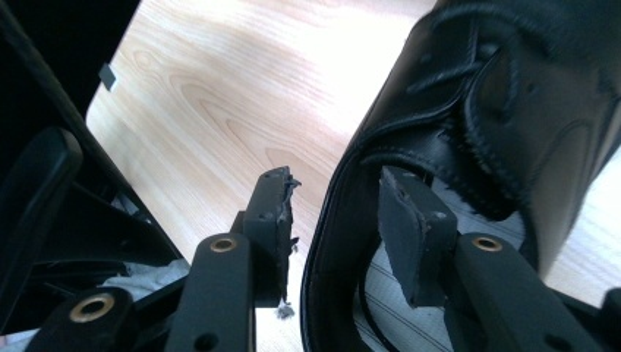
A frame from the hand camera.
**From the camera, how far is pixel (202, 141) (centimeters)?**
31.0 centimeters

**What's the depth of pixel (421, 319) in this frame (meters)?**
0.183 meters

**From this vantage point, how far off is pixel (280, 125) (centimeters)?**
26.4 centimeters

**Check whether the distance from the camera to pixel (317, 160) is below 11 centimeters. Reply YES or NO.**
NO

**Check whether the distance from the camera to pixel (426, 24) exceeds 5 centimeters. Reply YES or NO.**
YES

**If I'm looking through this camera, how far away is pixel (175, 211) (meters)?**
0.313 meters

